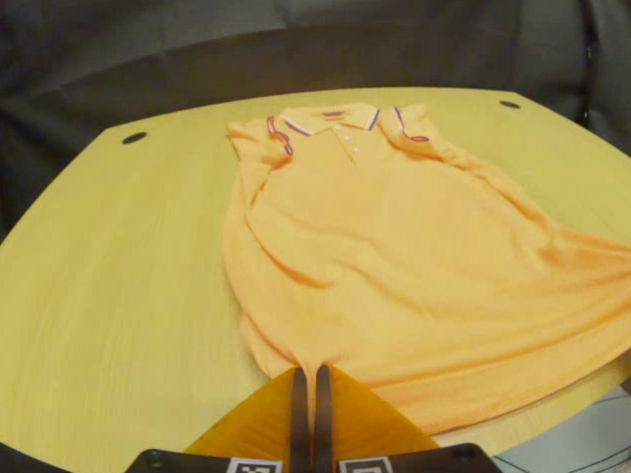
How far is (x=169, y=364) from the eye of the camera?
198mm

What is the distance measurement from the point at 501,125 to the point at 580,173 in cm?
20.7

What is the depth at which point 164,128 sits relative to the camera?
0.624 m

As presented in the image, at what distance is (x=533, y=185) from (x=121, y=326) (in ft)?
1.630

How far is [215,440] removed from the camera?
7.8 cm

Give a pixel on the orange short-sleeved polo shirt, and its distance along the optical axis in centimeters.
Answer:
[389,254], 26.7 centimeters

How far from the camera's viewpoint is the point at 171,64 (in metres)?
0.634

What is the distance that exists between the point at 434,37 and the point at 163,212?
792mm

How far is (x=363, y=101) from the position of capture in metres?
0.648

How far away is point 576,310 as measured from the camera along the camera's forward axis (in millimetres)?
181

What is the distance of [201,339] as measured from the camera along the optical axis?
0.217m

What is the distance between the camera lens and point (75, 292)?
257mm

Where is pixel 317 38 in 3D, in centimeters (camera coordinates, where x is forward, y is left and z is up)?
(63.2, -0.7, 53.7)

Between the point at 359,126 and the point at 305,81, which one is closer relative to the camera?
the point at 359,126

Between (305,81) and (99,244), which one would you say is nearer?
(99,244)

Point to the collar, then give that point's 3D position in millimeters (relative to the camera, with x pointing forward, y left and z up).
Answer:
(329, 116), at (531, -25, 241)

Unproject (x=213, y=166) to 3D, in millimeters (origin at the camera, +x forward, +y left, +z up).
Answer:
(440, 149, 115)

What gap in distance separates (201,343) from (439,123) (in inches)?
21.58
